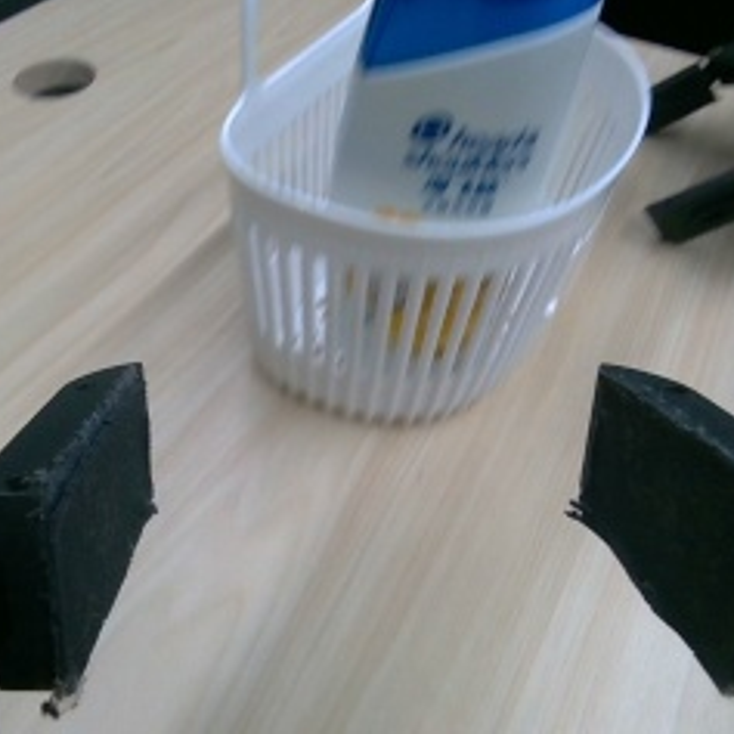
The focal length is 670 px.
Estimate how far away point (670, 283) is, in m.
0.308
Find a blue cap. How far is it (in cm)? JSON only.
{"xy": [425, 23], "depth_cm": 15.2}
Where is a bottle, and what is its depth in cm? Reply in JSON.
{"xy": [472, 54], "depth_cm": 15.3}
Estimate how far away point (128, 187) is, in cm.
34.2
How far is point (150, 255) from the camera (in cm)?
31.2
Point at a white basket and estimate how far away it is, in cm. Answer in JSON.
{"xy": [397, 311], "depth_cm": 20.3}
